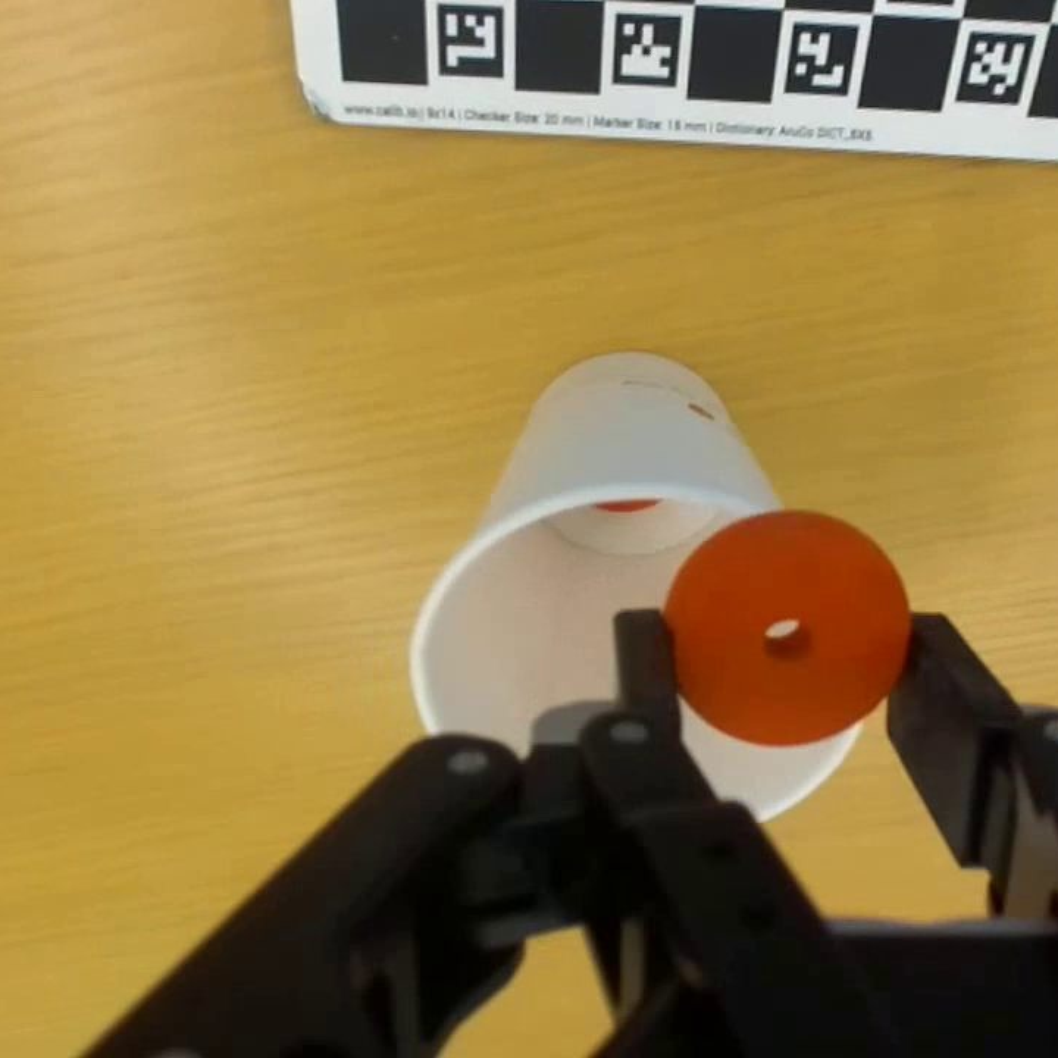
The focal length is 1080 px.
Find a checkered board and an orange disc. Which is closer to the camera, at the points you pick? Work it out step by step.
Checkered board: at (850, 127), depth ≈ 25.4 cm
Orange disc: at (788, 566), depth ≈ 15.8 cm
Comparison: 15.8 < 25.4
Answer: orange disc
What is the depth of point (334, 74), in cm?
24.8
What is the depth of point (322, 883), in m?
0.098
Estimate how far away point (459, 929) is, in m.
0.116
